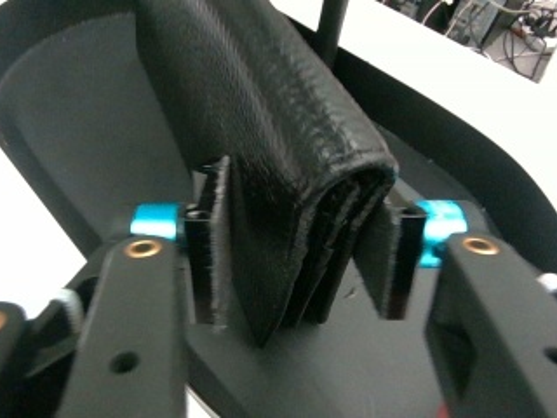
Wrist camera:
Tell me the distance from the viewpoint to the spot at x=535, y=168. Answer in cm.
About 21.0 centimeters.
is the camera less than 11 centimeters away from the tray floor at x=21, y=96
No.
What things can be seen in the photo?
A black leather wallet-like item, a robot gripper, a dark tray, a white surface and some cables.
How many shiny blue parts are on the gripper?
Two
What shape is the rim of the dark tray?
The rim of the dark tray is curved.
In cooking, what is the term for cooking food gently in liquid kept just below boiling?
Simmering
